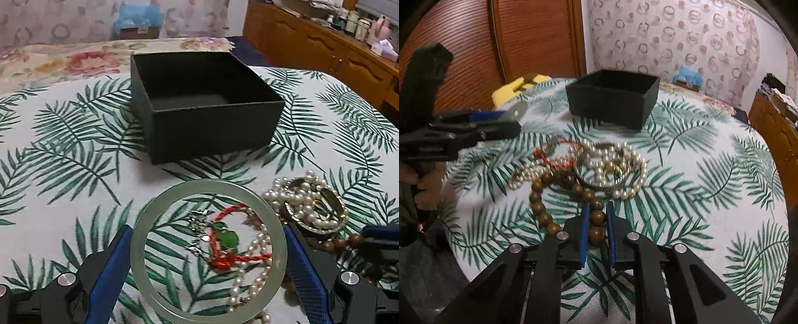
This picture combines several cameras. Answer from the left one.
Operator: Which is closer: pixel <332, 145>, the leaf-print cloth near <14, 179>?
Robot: leaf-print cloth near <14, 179>
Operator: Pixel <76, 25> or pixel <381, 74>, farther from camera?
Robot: pixel <76, 25>
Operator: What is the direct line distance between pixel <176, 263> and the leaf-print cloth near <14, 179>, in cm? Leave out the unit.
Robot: 16.6
